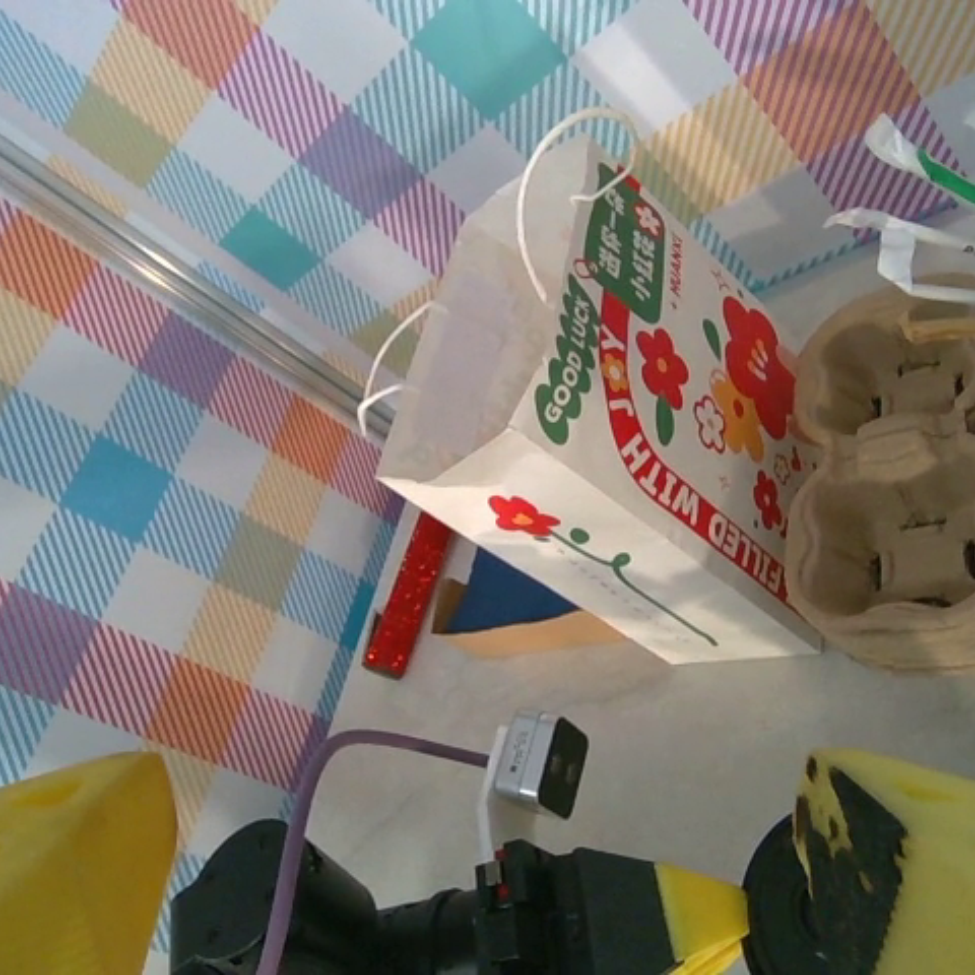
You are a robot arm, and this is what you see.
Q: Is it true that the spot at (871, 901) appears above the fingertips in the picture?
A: no
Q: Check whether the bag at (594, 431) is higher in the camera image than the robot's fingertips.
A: yes
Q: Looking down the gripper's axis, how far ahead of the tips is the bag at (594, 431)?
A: 28.2 cm
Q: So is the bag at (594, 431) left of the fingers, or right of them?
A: right
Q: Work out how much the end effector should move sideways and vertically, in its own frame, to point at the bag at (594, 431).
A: 5.5 cm right / 6.9 cm down
